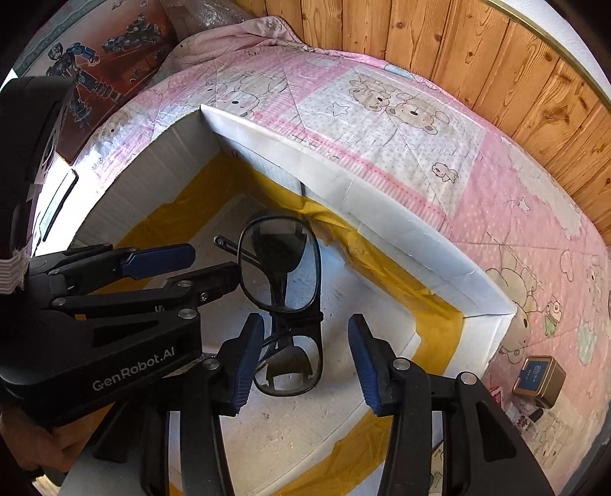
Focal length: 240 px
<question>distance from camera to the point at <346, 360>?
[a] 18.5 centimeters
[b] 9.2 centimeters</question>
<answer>[a] 18.5 centimeters</answer>
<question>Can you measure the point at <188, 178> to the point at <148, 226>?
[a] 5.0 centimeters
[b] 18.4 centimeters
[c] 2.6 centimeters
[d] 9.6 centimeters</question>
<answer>[a] 5.0 centimeters</answer>
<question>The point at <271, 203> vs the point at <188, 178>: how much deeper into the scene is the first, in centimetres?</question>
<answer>2.9 centimeters.</answer>
